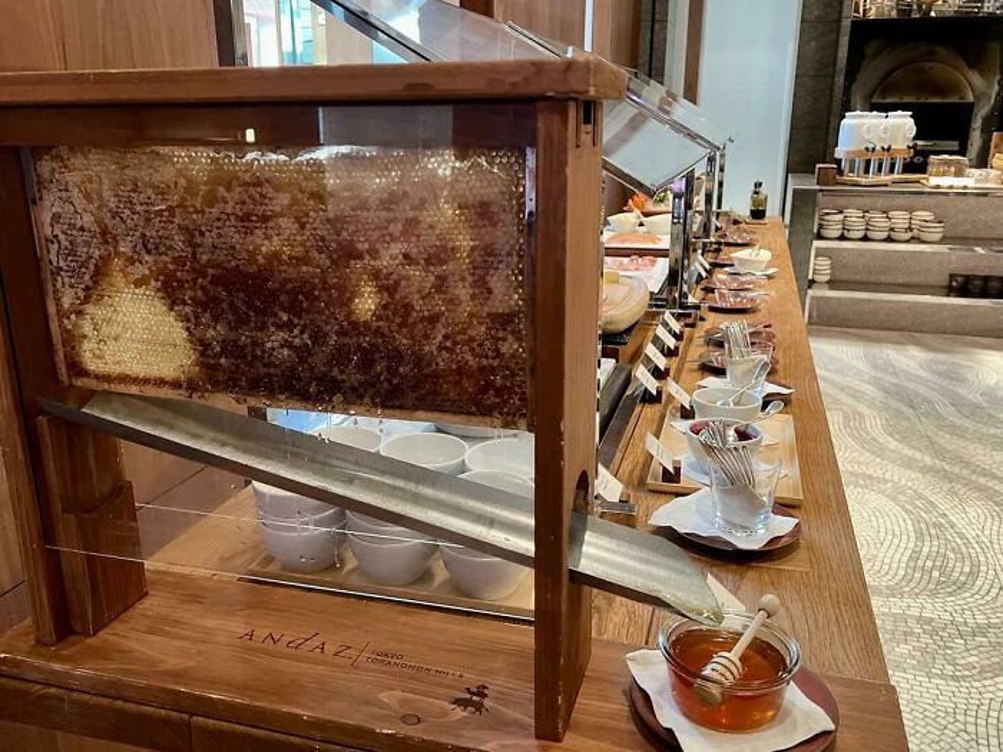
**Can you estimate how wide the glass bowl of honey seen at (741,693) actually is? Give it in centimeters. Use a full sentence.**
The real width of the glass bowl of honey seen at (741,693) is roughly 10.2 cm.

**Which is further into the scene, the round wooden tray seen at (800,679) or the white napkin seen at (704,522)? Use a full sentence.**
Comparing how far the round wooden tray seen at (800,679) and the white napkin seen at (704,522) are from the camera, the farther is the white napkin.

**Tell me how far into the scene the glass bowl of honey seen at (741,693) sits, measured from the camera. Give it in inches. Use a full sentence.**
The estimated depth of the glass bowl of honey seen at (741,693) from the camera is 39.5 in.

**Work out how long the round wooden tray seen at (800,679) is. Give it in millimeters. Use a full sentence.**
At full length, the round wooden tray seen at (800,679) measures close to 165 mm.

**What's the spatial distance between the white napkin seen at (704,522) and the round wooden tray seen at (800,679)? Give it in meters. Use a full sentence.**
In the real scene, the white napkin seen at (704,522) and the round wooden tray seen at (800,679) are separated by 0.318 m, point to point.

